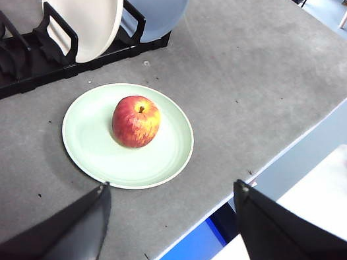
Q: Looking at the picture, what's the actual width of the apple at (136, 121) in centimeters? Roughly is fine.
A: 7
Q: What's the distance from my viewpoint to the apple at (136, 121) in centimeters? Roughly is fine.
A: 42
